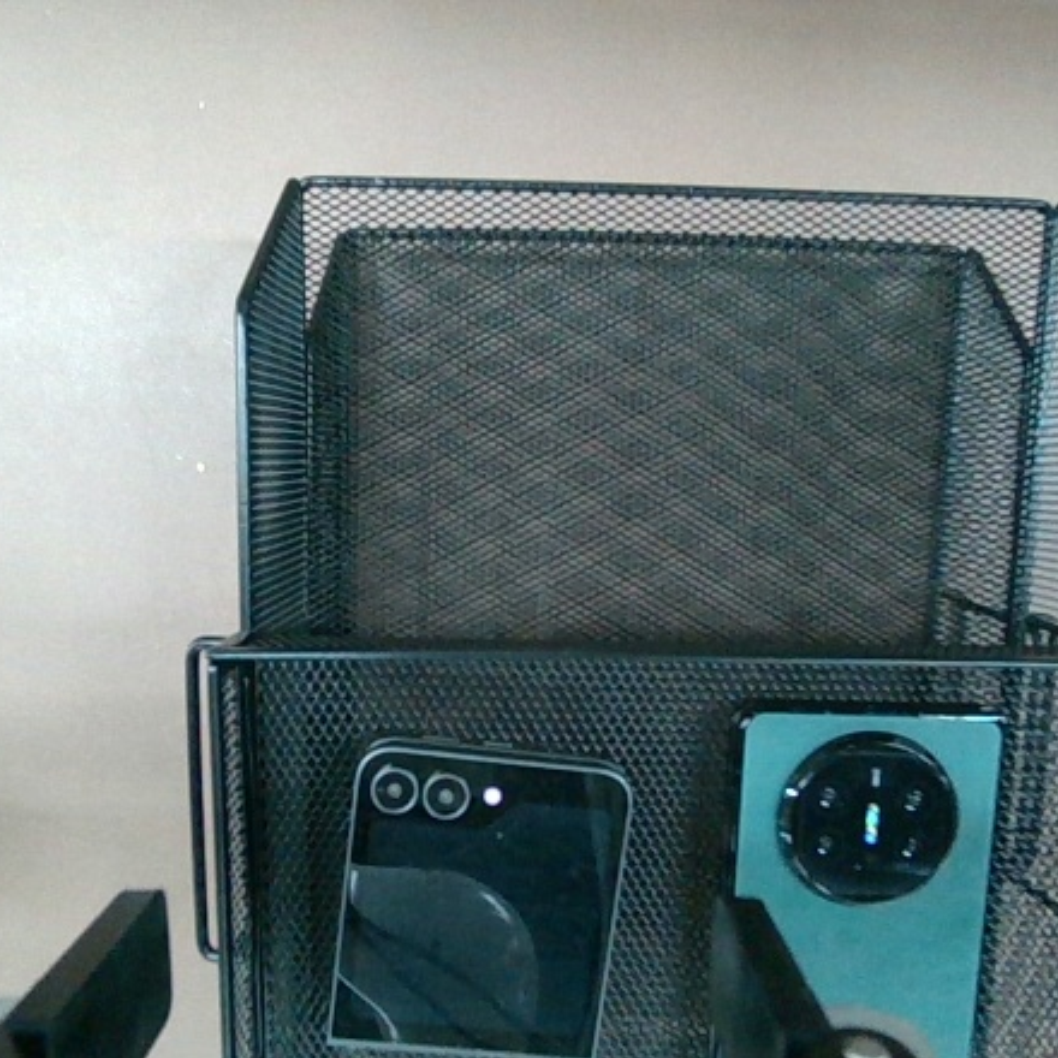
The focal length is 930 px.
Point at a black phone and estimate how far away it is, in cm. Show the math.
Location: (486, 847)
Edge pixels: (465, 1052), (497, 746)
Size in pixels = √((497 - 465)² + (1052 - 746)²) = 308 px
Actual size ≈ 8.3 cm
Distance from the camera = focal length × actual size / size in pixels = 930 × 8.3 / 308 = 25.1 cm
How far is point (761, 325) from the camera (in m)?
0.364
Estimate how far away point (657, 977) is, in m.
0.258
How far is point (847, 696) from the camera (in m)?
0.248
